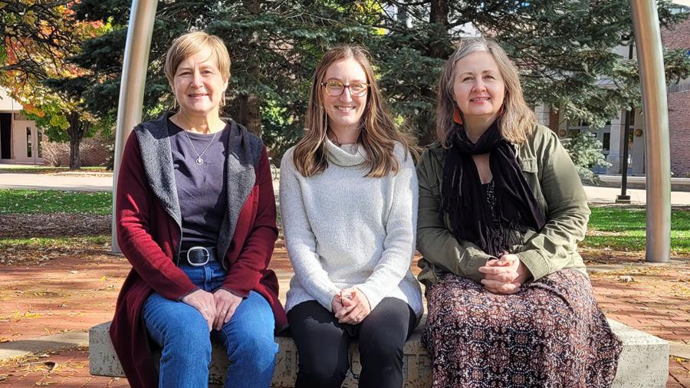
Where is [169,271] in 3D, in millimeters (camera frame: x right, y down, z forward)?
(-724, 320, 2822)

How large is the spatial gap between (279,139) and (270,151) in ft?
1.04

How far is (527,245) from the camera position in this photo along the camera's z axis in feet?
10.2

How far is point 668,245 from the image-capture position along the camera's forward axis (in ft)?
27.9

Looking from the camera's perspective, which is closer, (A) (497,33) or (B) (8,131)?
(A) (497,33)

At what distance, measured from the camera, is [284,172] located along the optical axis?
3.23 m

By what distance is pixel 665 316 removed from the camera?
5.71m

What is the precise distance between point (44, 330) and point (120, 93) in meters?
3.74

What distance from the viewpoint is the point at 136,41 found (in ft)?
25.8

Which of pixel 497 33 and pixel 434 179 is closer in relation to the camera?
pixel 434 179

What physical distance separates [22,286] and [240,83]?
472cm

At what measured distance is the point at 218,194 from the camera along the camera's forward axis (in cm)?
303

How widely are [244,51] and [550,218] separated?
26.9 ft

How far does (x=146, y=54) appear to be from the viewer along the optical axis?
7.99 metres

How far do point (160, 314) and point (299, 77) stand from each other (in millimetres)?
9019

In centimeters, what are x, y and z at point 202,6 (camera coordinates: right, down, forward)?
(-219, -287, 1048)

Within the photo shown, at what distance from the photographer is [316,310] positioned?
2.90 metres

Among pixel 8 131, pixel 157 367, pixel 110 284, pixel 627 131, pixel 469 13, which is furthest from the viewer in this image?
pixel 8 131

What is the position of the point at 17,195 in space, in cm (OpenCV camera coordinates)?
(-920, 3, 1923)

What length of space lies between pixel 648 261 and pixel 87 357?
6.85 metres

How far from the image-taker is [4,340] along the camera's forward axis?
15.8 ft

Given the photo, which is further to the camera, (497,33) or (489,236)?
(497,33)

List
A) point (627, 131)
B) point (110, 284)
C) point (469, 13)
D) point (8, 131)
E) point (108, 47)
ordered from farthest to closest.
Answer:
point (8, 131) > point (627, 131) > point (469, 13) > point (108, 47) > point (110, 284)
